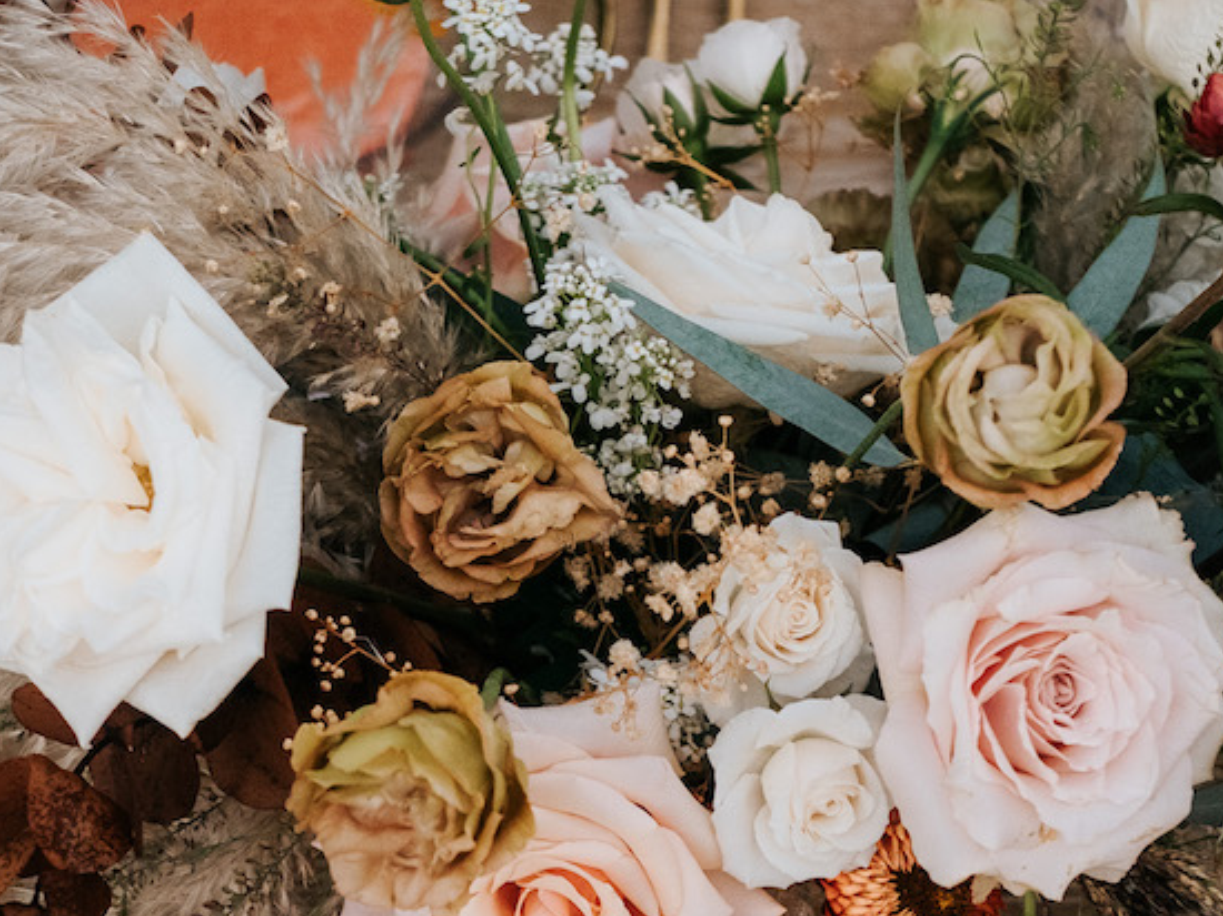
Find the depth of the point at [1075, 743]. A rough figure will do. 60 cm
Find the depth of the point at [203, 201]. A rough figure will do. 66 cm
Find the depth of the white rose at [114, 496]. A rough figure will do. 60 cm
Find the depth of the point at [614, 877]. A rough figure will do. 64 cm
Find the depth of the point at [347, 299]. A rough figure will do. 66 cm
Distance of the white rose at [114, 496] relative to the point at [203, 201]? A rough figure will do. 10 cm
